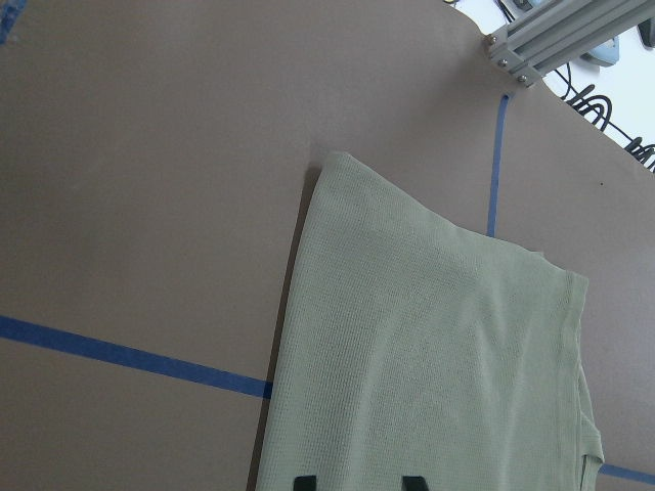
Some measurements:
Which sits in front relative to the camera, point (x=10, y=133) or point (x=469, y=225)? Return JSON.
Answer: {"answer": "point (x=10, y=133)"}
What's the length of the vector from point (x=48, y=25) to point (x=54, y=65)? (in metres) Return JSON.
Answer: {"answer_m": 0.026}
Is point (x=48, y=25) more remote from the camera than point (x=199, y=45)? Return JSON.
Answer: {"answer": false}
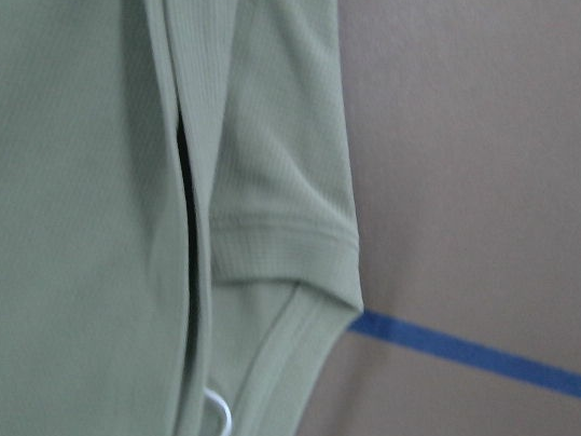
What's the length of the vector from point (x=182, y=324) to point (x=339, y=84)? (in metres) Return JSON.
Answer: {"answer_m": 0.106}
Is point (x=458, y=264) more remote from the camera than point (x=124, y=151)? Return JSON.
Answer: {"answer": true}
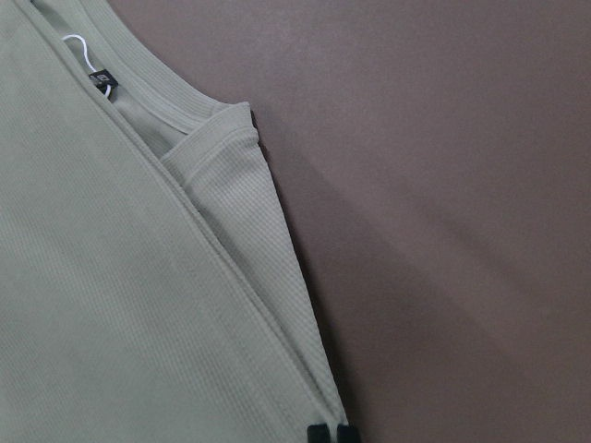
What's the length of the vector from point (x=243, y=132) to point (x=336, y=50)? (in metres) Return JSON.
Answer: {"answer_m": 0.067}
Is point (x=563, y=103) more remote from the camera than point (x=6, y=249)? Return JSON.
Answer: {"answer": false}
